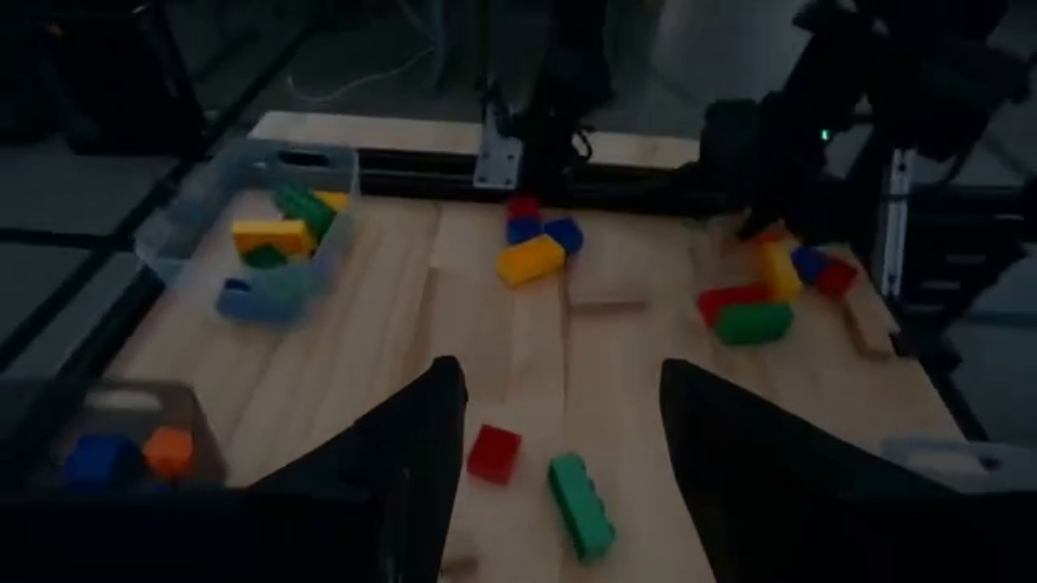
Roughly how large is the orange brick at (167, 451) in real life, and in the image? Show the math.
Actual size ~ 3.5 cm
Opposite edges: (167, 426), (167, 478)
Size in the image = 478 - 426 = 52 px
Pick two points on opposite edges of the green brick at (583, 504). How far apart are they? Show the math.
Actual size ~ 2.7 cm
Opposite edges: (562, 513), (600, 499)
Size in the image = sqrt((600 - 562)**2 + (513 - 499)**2) = 40 px
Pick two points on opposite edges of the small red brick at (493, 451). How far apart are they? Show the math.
Actual size ~ 3.5 cm
Opposite edges: (485, 478), (501, 430)
Size in the image = sqrt((501 - 485)**2 + (478 - 430)**2) = 51 px
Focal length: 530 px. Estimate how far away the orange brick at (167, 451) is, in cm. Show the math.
Depth = focal length * actual size / size in the image = 530 * 3.5 / 52 = 35.7 cm
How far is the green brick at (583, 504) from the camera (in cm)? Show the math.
Depth = focal length * actual size / size in the image = 530 * 2.7 / 40 = 35.8 cm
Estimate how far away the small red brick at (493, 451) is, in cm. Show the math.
Depth = focal length * actual size / size in the image = 530 * 3.5 / 51 = 36.4 cm
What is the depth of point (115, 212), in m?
1.842
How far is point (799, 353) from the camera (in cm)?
48.5
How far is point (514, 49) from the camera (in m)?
2.888
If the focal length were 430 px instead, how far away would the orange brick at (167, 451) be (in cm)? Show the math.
Depth = focal length * actual size / size in the image = 430 * 3.5 / 52 = 28.9 cm
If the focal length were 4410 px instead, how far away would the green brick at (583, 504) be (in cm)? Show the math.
Depth = focal length * actual size / size in the image = 4410 * 2.7 / 40 = 297.7 cm
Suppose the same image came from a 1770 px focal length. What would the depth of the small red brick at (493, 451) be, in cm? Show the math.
Depth = focal length * actual size / size in the image = 1770 * 3.5 / 51 = 121.5 cm
